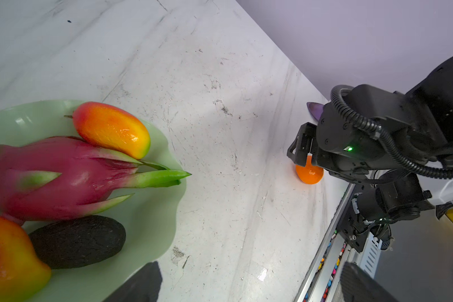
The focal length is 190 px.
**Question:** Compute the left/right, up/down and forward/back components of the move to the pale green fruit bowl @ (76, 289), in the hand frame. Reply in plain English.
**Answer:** That's 0.172 m to the left, 0.097 m down and 0.057 m forward.

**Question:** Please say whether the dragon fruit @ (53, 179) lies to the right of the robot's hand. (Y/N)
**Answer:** N

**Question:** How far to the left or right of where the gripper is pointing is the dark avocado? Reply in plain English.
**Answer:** My estimate is 0.180 m to the left.

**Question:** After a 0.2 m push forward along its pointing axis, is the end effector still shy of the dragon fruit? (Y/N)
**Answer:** N

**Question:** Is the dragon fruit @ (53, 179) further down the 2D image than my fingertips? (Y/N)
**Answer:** N.

